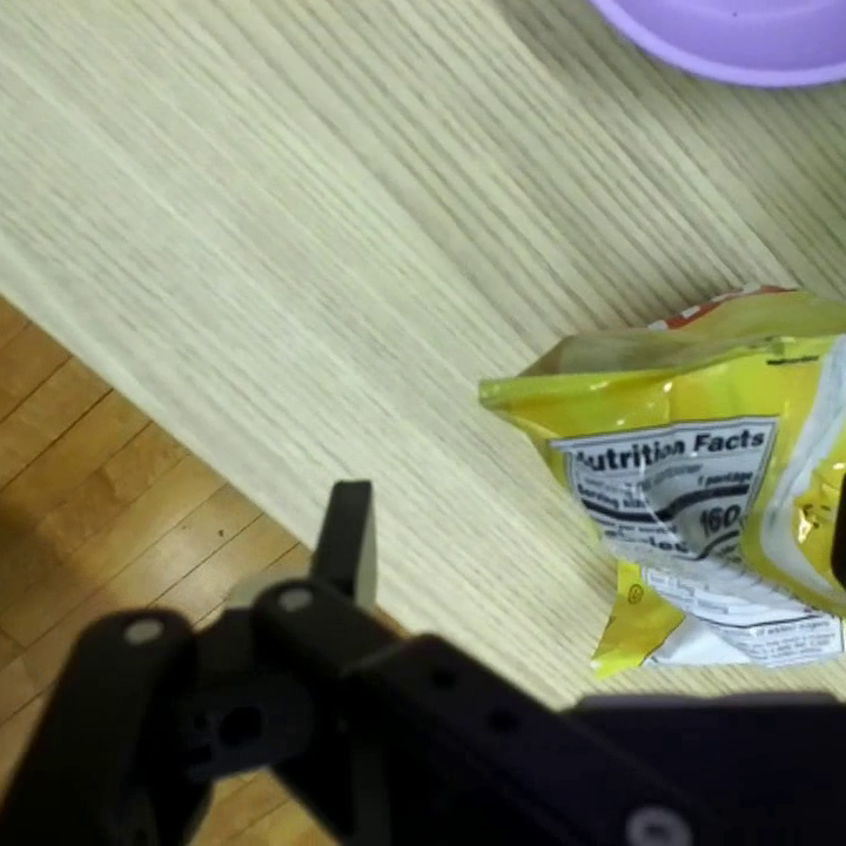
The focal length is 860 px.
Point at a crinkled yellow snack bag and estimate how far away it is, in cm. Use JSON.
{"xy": [700, 424], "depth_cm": 16.3}
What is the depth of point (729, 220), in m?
0.23
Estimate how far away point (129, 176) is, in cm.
23.1
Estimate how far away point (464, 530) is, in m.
0.27
